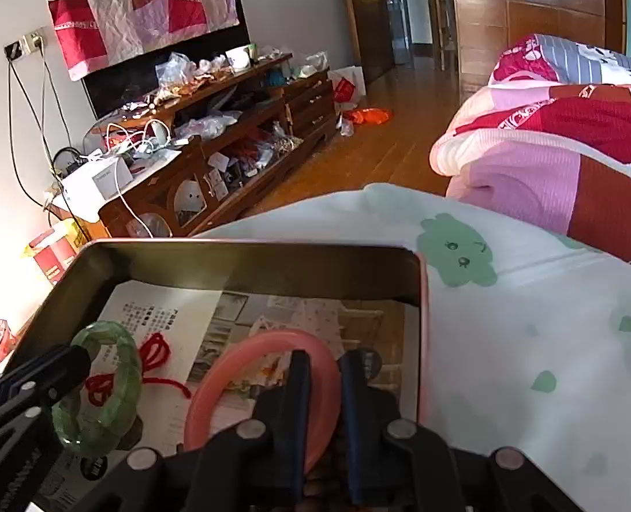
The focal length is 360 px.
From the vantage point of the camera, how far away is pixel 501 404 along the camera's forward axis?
0.420ft

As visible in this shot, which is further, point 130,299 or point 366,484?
point 130,299

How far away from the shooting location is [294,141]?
5.293 ft

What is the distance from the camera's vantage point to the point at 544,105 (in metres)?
0.51

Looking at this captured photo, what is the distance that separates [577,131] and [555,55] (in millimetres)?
562

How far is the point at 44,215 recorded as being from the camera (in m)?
1.05

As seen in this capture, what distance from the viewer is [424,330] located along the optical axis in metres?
0.12

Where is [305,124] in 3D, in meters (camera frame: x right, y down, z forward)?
(-0.050, -0.659, 1.682)

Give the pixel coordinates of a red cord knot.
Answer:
[157, 357]

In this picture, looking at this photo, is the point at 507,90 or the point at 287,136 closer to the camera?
the point at 507,90

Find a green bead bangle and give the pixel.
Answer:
[118,346]

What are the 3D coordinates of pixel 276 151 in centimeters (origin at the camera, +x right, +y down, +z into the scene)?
(-17.5, -47.4, 154.5)

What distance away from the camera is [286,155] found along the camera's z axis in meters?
1.57

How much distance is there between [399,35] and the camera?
3243 millimetres

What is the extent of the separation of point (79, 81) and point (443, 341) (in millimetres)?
1458

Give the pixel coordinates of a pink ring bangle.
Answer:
(238, 357)

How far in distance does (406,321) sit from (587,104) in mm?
599

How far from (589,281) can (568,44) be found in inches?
60.35

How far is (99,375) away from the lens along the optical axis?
0.15 meters

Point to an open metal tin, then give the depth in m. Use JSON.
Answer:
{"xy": [238, 253], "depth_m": 0.176}
